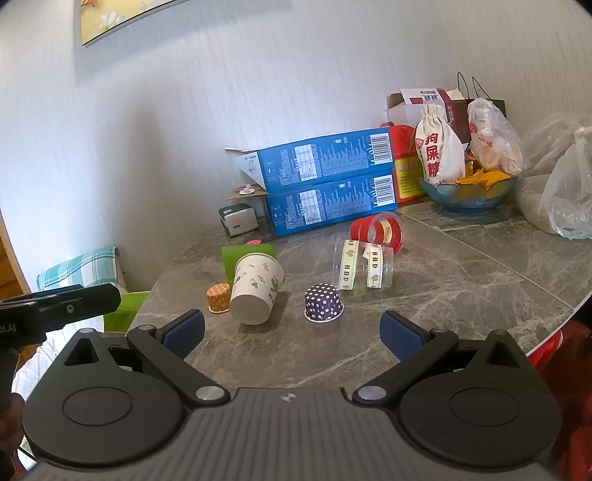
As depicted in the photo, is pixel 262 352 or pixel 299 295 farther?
pixel 299 295

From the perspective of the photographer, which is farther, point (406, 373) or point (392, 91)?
point (392, 91)

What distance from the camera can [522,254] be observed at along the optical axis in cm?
31.6

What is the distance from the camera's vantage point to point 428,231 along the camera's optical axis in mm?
485

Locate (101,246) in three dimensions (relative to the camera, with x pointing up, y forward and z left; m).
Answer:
(0.000, 0.846, 0.698)

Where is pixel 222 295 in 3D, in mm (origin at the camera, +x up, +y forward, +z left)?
(-71, 392, 101)

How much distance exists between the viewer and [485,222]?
45.0cm

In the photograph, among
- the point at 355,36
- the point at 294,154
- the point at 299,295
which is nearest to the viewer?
the point at 299,295

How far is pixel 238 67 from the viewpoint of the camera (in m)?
0.730

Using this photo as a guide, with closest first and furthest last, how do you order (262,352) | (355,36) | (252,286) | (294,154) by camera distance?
(262,352), (252,286), (294,154), (355,36)

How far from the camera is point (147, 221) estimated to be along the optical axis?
84.6 centimetres

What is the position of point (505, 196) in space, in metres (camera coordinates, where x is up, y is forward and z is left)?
(0.104, 0.437, -0.441)

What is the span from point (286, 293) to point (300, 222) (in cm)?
27.1

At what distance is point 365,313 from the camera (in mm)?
316

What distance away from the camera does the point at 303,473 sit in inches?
1.34

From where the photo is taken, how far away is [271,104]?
0.785 meters

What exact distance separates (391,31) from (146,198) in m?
1.050

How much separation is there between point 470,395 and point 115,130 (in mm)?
1026

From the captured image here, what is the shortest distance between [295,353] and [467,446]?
0.263m

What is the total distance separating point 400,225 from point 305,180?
0.851 feet

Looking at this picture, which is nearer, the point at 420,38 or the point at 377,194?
the point at 377,194

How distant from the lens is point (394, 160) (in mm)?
623

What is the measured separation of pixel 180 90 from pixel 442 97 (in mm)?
851
